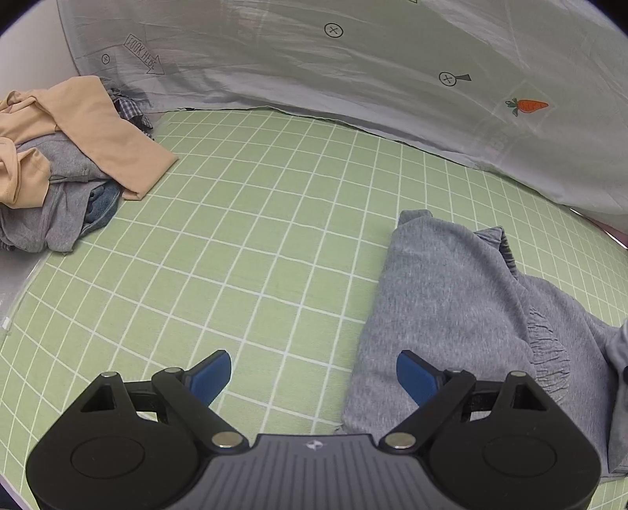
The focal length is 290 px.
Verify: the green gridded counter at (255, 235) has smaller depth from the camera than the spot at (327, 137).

Yes

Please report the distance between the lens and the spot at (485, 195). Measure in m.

About 0.406 meters from the camera.

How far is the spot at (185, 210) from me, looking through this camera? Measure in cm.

The depth is 35.2 centimeters.

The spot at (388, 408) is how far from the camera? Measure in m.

The spot at (388, 408) sits about 0.214 meters away.

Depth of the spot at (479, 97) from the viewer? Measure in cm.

Estimated at 33.2 centimeters.

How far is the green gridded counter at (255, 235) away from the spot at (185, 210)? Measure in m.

Just about 0.105 meters.

